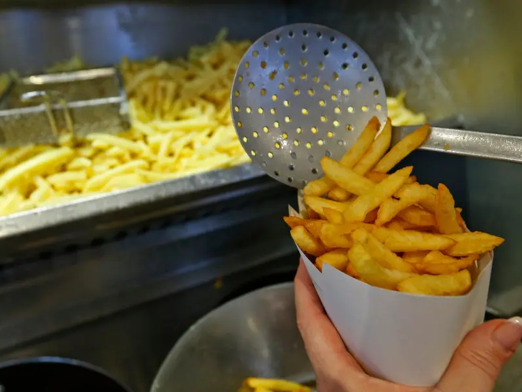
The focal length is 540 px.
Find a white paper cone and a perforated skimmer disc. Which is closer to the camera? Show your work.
White paper cone: pixel (399, 323), depth ≈ 29.8 cm
Perforated skimmer disc: pixel (303, 100), depth ≈ 41.0 cm
Compare the depths: 29.8 < 41.0
Closer: white paper cone
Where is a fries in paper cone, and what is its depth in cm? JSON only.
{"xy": [393, 259], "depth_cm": 29.1}
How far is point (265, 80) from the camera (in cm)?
41.0
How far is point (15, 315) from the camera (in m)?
0.59
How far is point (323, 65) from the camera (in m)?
0.41
